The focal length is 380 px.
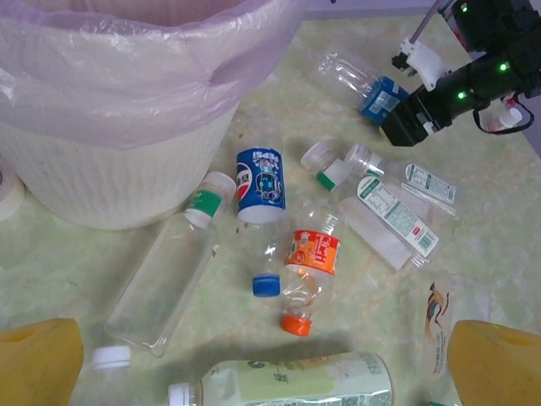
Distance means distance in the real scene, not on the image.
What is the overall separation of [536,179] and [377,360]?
1.653 ft

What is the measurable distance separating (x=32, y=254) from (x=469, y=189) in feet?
2.033

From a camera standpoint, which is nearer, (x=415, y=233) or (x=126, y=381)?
(x=126, y=381)

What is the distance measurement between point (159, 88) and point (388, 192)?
35.7 centimetres

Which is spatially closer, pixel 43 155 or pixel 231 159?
pixel 43 155

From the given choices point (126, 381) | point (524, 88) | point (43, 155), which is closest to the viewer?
point (43, 155)

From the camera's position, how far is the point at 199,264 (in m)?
0.427

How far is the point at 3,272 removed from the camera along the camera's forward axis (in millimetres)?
368

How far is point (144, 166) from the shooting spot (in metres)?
0.272

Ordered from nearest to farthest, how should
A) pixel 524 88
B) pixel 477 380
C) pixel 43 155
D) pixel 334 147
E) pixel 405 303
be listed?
pixel 477 380, pixel 43 155, pixel 524 88, pixel 405 303, pixel 334 147

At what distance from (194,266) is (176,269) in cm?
2.0

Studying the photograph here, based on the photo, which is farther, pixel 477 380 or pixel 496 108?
pixel 496 108

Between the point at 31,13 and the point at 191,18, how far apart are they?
0.920ft

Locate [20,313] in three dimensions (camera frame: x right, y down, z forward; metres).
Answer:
(-0.244, 0.108, 0.359)

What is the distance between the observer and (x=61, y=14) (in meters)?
0.153

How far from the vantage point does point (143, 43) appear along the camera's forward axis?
0.539ft

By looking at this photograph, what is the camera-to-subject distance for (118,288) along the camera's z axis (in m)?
0.395

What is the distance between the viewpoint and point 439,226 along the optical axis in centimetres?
56.5

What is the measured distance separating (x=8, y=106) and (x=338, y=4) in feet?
2.224

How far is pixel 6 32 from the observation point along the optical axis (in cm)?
14.8

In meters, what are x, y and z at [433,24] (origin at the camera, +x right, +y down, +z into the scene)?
(0.339, -0.372, 0.784)

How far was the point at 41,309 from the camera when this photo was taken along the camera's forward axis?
365mm

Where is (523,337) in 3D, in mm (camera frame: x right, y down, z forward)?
(54, 29, 82)
